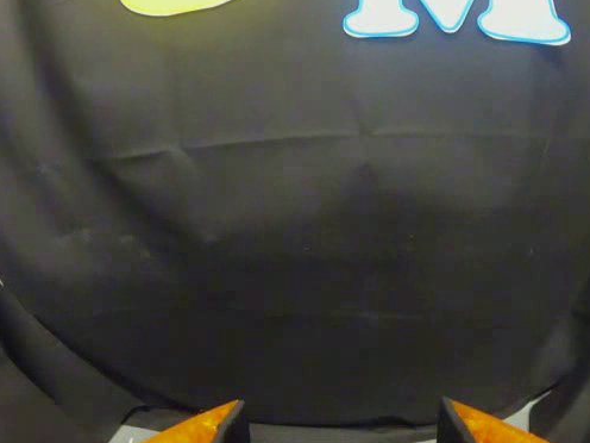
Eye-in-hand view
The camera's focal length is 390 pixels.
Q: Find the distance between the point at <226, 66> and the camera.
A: About 590 mm
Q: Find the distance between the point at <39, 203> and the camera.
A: About 702 mm
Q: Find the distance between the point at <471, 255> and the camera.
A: About 659 mm
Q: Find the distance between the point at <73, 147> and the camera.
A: About 660 mm
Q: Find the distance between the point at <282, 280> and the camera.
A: About 733 mm
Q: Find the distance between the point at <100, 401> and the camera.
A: About 930 mm
